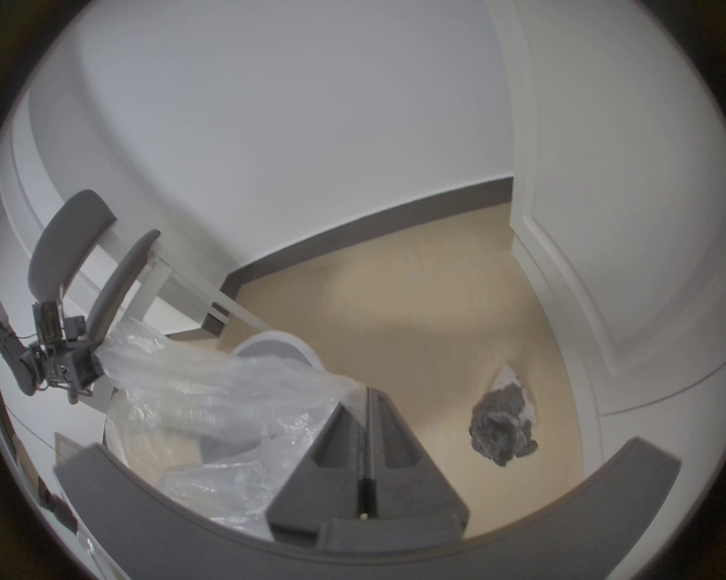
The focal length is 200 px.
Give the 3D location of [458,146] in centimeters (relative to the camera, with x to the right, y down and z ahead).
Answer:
(24.5, -37.4, 40.5)

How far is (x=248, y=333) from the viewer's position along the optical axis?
0.64 m

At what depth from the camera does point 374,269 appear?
575mm

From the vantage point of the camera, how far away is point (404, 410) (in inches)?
12.98

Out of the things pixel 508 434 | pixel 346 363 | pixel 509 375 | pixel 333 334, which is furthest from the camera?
pixel 333 334

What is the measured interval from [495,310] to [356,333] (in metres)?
0.32

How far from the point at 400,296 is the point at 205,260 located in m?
0.84

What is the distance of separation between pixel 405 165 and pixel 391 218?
170 millimetres

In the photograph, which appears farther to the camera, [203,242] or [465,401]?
[203,242]

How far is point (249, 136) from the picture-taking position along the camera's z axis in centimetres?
38.6

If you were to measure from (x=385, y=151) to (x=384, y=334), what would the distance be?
0.46m

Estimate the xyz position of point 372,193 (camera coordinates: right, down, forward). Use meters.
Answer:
(0.024, -0.285, 0.534)

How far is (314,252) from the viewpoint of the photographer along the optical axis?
712mm

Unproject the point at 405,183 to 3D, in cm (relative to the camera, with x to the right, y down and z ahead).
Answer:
(11.6, -30.4, 50.5)

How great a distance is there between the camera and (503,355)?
308 mm

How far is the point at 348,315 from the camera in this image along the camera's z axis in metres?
0.52

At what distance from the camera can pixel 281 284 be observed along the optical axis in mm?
730

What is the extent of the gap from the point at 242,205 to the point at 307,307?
0.41 m

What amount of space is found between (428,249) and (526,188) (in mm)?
307

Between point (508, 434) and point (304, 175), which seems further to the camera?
point (304, 175)

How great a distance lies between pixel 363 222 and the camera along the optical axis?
2.008 ft

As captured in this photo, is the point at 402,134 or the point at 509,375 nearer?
the point at 509,375

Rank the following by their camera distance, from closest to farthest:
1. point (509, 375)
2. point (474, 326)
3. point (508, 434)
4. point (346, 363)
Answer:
1. point (508, 434)
2. point (509, 375)
3. point (474, 326)
4. point (346, 363)
